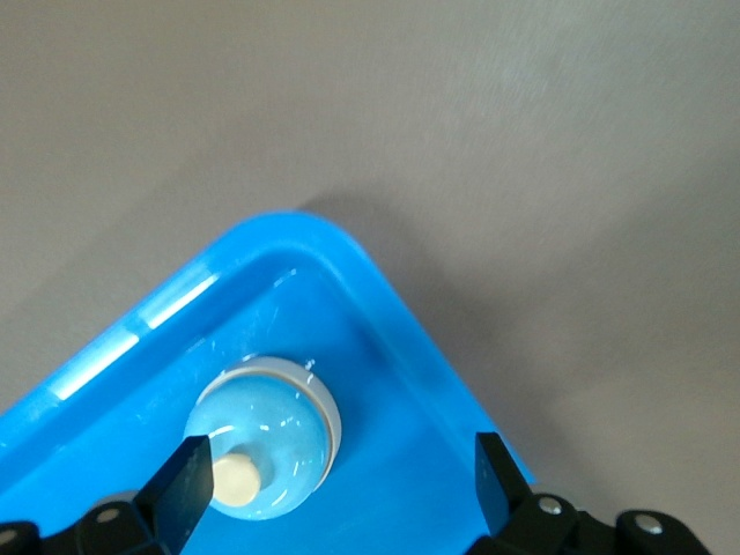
Question: Please tell me the depth of the spot at pixel (x=687, y=466) as seen from the camera. Give it in millimetres. Answer in a sentence.
Answer: The spot at pixel (x=687, y=466) sits about 189 millimeters away.

Question: How far off is the spot at pixel (x=591, y=168) from whoever took this picture in millimetres? Tell me briefly.
Answer: Roughly 176 millimeters.

Question: Let me know the depth of the spot at pixel (x=261, y=459). Give it in millimetres. Tell me briefly.
Answer: 164 millimeters.

